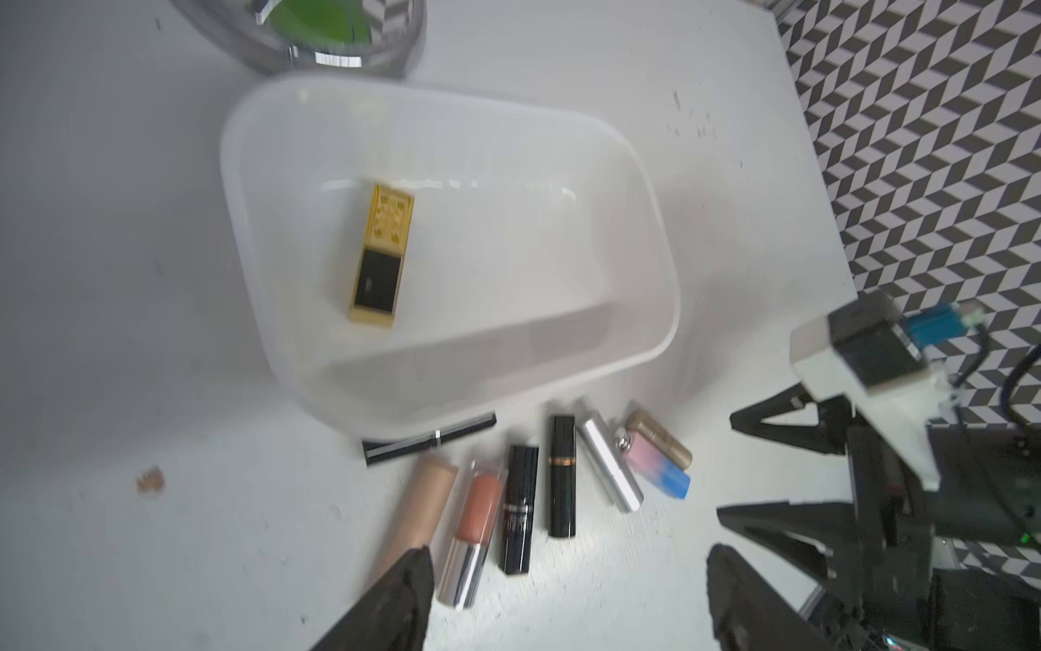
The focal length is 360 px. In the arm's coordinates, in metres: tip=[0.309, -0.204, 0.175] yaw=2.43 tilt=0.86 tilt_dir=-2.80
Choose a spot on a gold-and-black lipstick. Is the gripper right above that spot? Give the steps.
Gold-and-black lipstick: pixel (381, 256)
Where the gripper would land: (430, 492)
Gap right in the picture: about -0.041 m
Gap up in the picture: about 0.129 m
Picture right, in the arm's axes = (cos(yaw), sin(yaw)) = (cos(2.43), sin(2.43)) = (-0.757, 0.653)
Picture up, in the arm's axes = (-sin(yaw), cos(yaw)) = (-0.653, -0.757)
Move = gap right * picture right + gap up * picture up = -0.041 * (-0.757, 0.653) + 0.129 * (-0.653, -0.757) = (-0.053, -0.124) m
Target = tip + move = (0.309, -0.204) + (-0.053, -0.124) = (0.256, -0.328) m
Length of the move = sqrt((-0.053)^2 + (-0.124)^2) = 0.135 m
Lined up (within 0.02 m)? 0.135 >= 0.02, so no
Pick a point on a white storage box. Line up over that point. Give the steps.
White storage box: pixel (648, 214)
Where the gripper would land: (430, 492)
Gap right in the picture: about 0.131 m
Gap up in the picture: about 0.183 m
Picture right, in the arm's axes = (cos(yaw), sin(yaw)) = (cos(2.43), sin(2.43)) = (-0.757, 0.653)
Picture up, in the arm's axes = (-sin(yaw), cos(yaw)) = (-0.653, -0.757)
Move = gap right * picture right + gap up * picture up = 0.131 * (-0.757, 0.653) + 0.183 * (-0.653, -0.757) = (-0.219, -0.053) m
Target = tip + move = (0.309, -0.204) + (-0.219, -0.053) = (0.090, -0.257) m
Length of the move = sqrt((-0.219)^2 + (-0.053)^2) = 0.225 m
Lined up already (within 0.02 m)? 0.225 >= 0.02, so no
